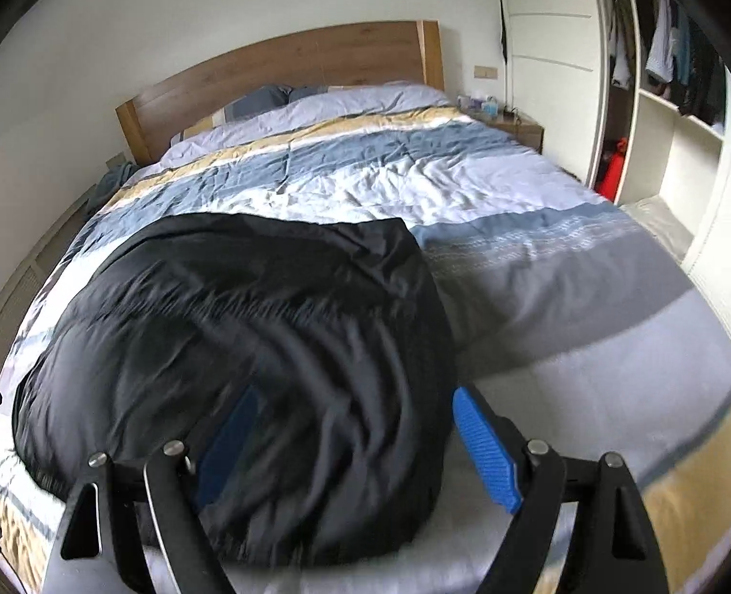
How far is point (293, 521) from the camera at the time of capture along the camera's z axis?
115mm

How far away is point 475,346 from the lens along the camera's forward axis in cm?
28.1

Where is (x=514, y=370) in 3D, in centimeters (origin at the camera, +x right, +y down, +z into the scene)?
(14.5, 7.0, 25.5)

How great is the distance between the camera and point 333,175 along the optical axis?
63.5cm

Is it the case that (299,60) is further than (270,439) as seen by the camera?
Yes

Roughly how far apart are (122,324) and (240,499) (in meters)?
0.158

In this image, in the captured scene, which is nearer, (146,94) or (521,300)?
(521,300)

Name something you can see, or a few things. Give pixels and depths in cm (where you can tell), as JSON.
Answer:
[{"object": "garment", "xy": [245, 348], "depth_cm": 18.1}, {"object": "open wardrobe", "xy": [668, 98]}]

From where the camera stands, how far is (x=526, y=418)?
22.0cm

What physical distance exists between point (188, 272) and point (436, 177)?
52.1cm

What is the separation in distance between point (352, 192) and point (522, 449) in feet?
1.795

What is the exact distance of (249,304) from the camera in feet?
0.684

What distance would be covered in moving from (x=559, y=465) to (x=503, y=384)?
0.204 m

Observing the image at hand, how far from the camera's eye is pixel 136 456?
0.386 ft

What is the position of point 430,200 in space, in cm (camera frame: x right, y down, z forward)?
(11.5, -16.9, 49.0)

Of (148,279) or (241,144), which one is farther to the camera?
(241,144)

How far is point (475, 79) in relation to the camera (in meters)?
1.349

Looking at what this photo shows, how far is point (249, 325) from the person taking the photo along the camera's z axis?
0.639 ft
